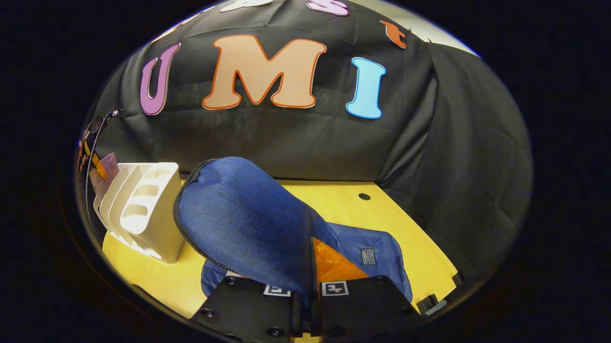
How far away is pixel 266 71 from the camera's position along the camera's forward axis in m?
0.329

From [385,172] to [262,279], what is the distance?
74.1cm

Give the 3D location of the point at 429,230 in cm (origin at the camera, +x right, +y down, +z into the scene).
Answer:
(75.7, 38.1, 66.1)

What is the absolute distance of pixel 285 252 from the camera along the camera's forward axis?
87mm

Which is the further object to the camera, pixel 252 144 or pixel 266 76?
pixel 252 144

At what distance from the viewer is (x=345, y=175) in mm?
631

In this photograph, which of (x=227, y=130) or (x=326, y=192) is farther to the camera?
(x=326, y=192)

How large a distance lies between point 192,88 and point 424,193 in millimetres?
1208

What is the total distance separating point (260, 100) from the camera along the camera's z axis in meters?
0.384

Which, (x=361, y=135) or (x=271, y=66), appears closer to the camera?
(x=271, y=66)

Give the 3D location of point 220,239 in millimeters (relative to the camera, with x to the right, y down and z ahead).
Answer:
(-46, 39, 67)

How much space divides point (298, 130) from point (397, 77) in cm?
50.6

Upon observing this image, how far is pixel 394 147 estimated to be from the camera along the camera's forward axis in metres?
0.606

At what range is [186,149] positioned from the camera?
1.325 feet

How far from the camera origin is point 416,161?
27.42 inches

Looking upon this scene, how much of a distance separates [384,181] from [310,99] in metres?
0.559

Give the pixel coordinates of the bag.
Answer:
(372, 257)

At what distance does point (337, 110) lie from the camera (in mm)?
464
